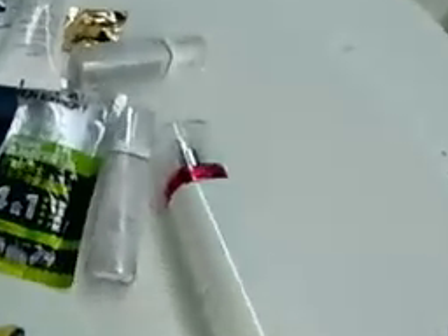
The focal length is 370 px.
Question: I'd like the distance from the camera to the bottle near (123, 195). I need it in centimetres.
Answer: The bottle near (123, 195) sits about 21.0 centimetres away.

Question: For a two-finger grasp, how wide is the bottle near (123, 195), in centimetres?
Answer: I'd say 3.2 centimetres.

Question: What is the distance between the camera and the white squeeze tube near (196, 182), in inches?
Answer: Roughly 8.9 inches.

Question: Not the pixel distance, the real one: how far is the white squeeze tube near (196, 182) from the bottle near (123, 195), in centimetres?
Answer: Just about 4.6 centimetres.

